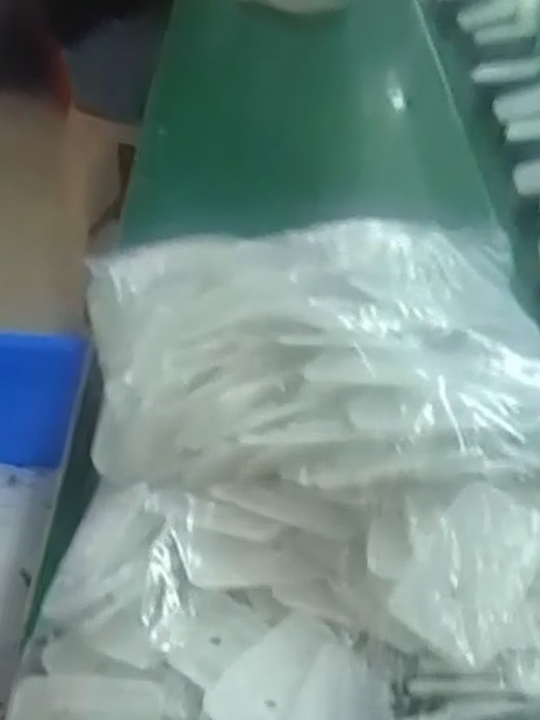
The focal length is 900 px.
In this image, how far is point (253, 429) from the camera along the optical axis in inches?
15.95

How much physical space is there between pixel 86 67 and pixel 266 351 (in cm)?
114.4

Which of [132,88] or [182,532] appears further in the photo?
[132,88]

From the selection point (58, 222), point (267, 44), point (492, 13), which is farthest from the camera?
point (58, 222)

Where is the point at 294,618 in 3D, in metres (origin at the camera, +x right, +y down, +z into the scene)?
(0.010, 0.113, 0.384)

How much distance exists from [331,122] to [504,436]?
936 millimetres

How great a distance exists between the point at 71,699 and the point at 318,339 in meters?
0.194

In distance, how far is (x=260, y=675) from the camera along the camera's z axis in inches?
14.22

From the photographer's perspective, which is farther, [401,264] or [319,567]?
[401,264]

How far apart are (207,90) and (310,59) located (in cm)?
24.8

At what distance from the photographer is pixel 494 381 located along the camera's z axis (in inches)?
15.28

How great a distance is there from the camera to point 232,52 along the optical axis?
1226 millimetres

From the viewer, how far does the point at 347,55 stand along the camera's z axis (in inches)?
42.72

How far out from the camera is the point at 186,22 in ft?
4.060

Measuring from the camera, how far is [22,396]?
0.802 metres

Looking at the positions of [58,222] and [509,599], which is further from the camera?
[58,222]

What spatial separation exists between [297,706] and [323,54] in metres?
0.908

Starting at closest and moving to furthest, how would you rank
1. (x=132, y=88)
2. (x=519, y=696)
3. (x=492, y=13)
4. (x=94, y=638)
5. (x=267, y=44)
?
(x=519, y=696) < (x=94, y=638) < (x=492, y=13) < (x=267, y=44) < (x=132, y=88)

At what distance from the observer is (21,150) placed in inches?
74.76

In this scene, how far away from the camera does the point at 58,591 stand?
1.322 feet

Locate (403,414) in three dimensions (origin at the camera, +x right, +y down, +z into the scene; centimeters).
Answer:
(5.5, 2.2, 36.9)

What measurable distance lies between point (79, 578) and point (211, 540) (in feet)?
0.200

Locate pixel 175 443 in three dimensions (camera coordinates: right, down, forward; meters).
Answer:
(-0.044, 0.040, 0.433)
